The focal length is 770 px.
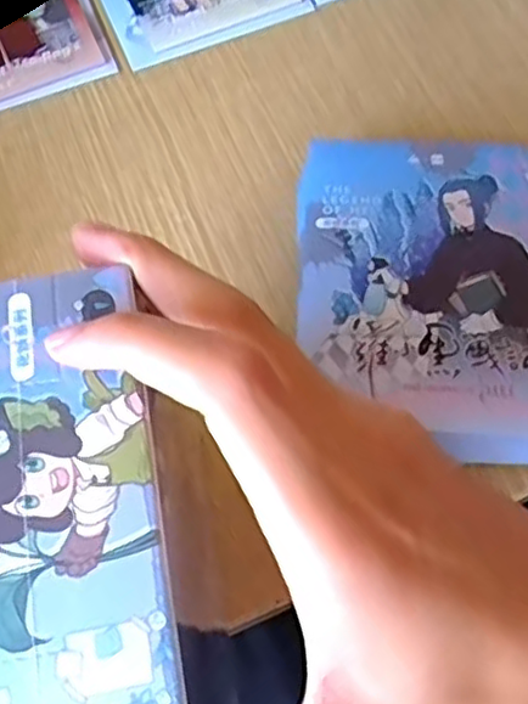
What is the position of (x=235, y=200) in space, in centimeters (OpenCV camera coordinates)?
(-1.4, -7.6, 38.1)

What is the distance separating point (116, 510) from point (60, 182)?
25.8 cm

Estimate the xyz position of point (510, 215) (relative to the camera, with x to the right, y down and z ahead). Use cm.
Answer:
(10.9, -6.1, 33.9)

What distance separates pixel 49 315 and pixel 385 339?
0.530ft

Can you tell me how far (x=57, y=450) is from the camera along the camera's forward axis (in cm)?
17.7

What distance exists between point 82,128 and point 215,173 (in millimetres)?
78

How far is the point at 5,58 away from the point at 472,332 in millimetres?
291

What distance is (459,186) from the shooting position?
1.133 ft

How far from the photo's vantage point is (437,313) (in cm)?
31.9

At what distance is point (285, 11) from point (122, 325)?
1.040 feet

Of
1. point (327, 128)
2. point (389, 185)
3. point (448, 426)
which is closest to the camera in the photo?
point (448, 426)

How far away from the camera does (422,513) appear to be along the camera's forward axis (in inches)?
6.78

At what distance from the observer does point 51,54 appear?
0.415 metres

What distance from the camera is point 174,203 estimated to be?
382mm

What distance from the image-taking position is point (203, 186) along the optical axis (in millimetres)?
385

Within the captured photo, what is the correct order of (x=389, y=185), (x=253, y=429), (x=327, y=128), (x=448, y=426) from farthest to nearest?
(x=327, y=128) > (x=389, y=185) > (x=448, y=426) > (x=253, y=429)

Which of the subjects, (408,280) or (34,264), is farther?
(34,264)

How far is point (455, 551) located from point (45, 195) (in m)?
0.292

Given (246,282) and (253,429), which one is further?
(246,282)

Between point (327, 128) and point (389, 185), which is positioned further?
point (327, 128)

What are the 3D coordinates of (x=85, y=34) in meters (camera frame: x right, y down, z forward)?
(-0.099, -0.176, 0.421)

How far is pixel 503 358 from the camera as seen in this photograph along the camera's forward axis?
31.0 centimetres

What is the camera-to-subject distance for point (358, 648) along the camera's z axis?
16.3 cm
